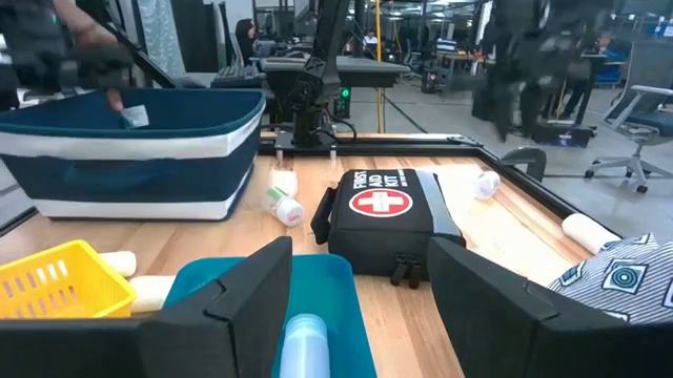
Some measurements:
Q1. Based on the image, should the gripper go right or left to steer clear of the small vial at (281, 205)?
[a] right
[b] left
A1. [a]

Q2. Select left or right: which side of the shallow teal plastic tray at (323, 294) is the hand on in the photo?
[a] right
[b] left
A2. [a]

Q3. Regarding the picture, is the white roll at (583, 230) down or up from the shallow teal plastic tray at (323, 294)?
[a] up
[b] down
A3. [a]

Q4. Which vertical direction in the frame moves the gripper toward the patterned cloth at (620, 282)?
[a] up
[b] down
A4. [b]

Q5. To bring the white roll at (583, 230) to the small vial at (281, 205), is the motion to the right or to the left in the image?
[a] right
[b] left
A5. [b]

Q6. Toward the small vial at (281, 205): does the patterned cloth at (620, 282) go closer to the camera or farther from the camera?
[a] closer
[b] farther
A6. [b]

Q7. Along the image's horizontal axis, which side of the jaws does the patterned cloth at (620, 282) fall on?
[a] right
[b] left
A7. [a]

